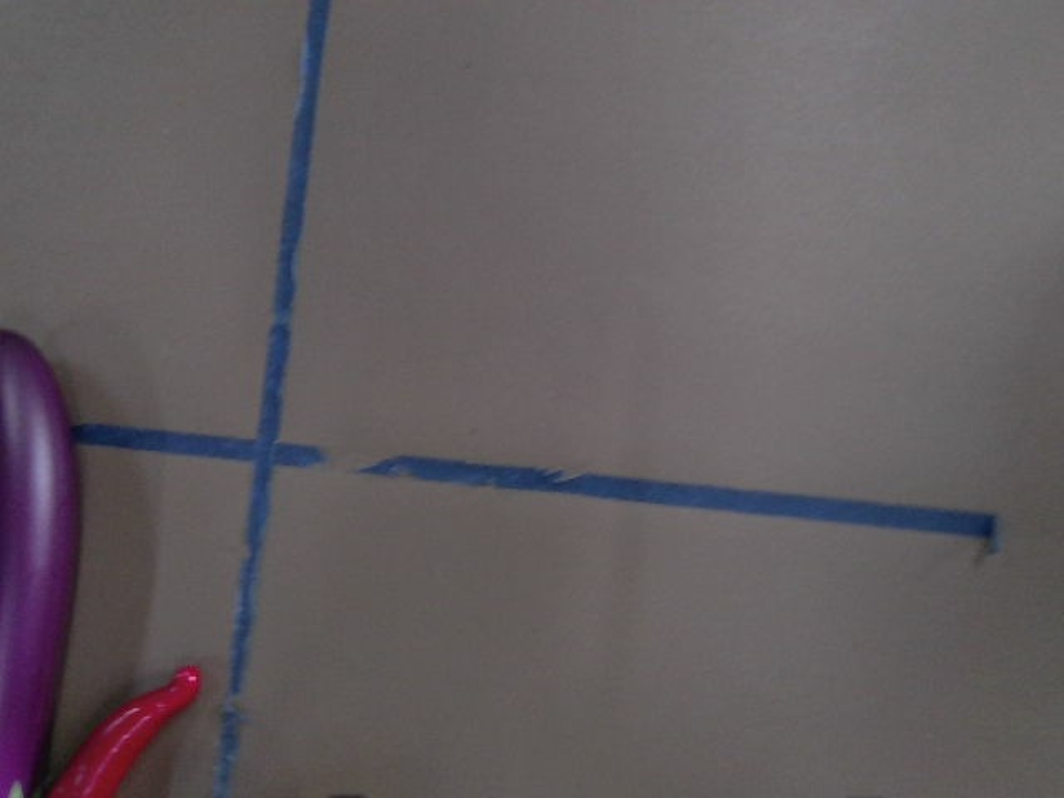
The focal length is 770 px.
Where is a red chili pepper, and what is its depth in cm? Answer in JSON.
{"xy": [117, 743], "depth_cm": 31.6}
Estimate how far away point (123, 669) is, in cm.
33.7
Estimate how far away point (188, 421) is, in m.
0.35
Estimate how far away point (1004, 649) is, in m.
0.30
